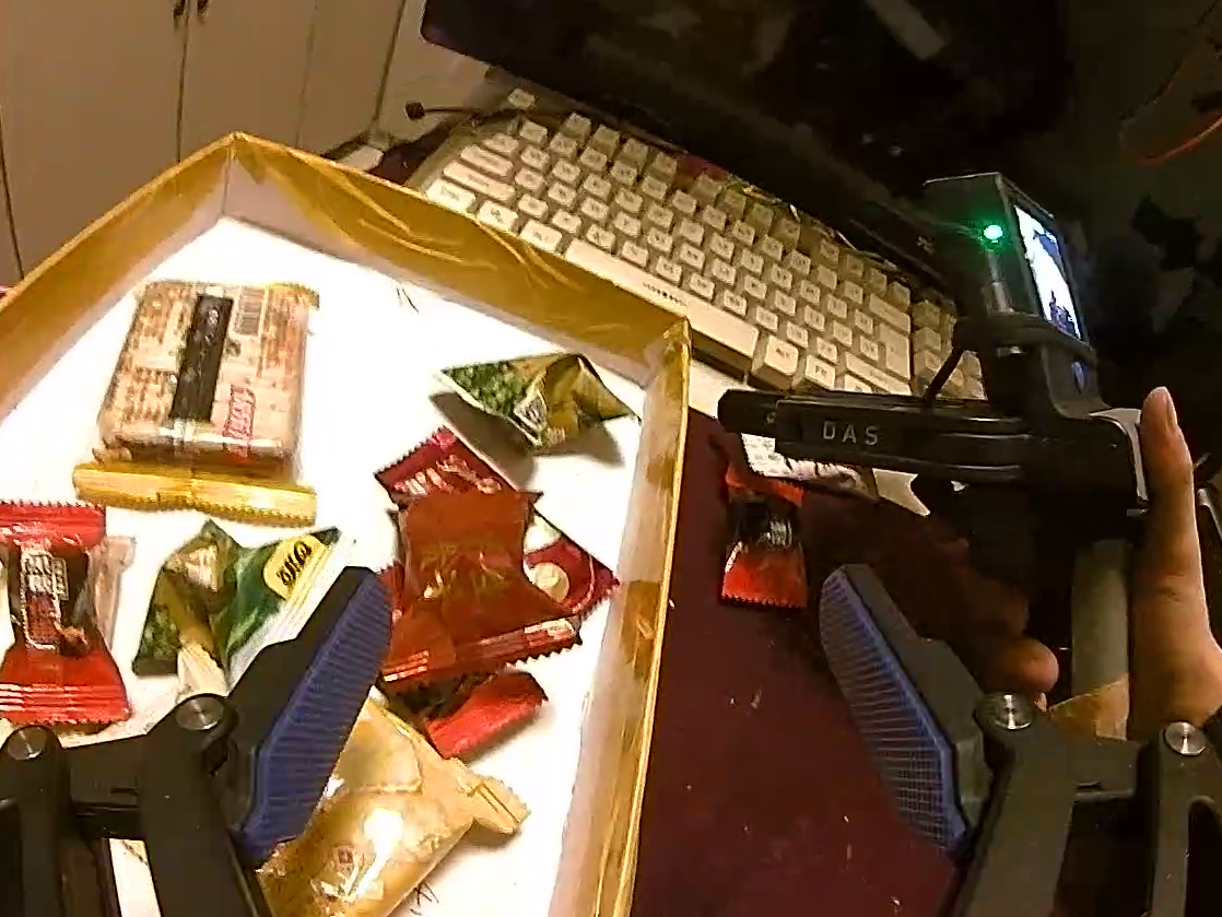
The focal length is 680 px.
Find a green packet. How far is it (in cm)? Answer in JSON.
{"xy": [549, 394], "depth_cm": 24.6}
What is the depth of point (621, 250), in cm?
33.0
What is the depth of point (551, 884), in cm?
14.7
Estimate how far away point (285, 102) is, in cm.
120.1
